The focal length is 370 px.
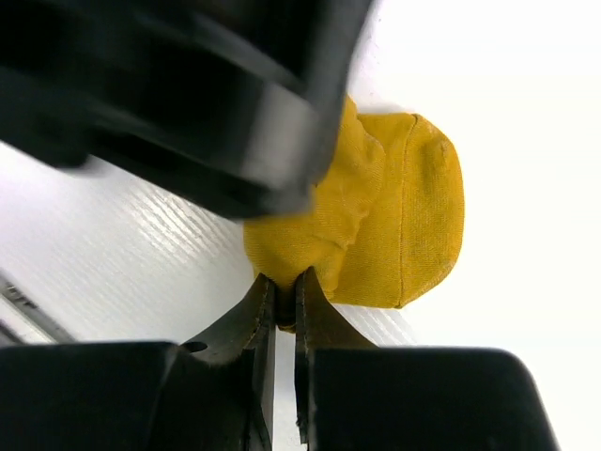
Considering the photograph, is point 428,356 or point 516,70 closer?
point 428,356

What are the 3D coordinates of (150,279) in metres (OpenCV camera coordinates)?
(-0.067, 0.023, 0.163)

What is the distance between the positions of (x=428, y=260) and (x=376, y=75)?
7.9 centimetres

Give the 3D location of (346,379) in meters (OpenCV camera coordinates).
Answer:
(0.004, 0.013, 0.032)

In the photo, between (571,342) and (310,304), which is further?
(571,342)

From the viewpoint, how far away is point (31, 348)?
34mm

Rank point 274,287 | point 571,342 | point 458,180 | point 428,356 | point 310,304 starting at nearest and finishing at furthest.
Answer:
1. point 428,356
2. point 310,304
3. point 274,287
4. point 458,180
5. point 571,342

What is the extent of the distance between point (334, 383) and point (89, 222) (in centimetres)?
16.0

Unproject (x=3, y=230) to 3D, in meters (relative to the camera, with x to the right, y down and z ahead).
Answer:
(-0.131, 0.001, 0.160)

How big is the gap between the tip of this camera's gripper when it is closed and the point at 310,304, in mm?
46

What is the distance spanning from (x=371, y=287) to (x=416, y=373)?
120 mm

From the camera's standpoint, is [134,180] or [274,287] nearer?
[274,287]

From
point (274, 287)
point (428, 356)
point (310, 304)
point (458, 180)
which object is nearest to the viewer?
point (428, 356)

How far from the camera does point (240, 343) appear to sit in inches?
3.02

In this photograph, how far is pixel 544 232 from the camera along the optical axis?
16.1cm

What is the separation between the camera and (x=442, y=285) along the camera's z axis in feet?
0.537

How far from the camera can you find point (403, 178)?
14.2 cm

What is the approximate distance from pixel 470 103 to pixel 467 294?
0.270 ft

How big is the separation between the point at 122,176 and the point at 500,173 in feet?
0.531

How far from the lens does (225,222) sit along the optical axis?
0.526ft

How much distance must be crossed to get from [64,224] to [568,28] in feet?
0.746

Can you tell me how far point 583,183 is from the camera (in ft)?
0.520

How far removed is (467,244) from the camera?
16.2cm

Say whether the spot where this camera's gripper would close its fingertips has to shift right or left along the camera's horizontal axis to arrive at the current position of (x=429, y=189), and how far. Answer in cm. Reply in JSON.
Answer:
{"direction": "right", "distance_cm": 5.5}

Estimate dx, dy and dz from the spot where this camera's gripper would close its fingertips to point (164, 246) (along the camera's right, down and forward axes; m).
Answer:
(-0.055, -0.011, 0.012)

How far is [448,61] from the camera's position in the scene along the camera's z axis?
5.99 inches

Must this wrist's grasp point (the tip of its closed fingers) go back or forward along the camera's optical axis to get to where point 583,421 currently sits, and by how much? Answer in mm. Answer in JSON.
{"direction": "forward", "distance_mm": 23}
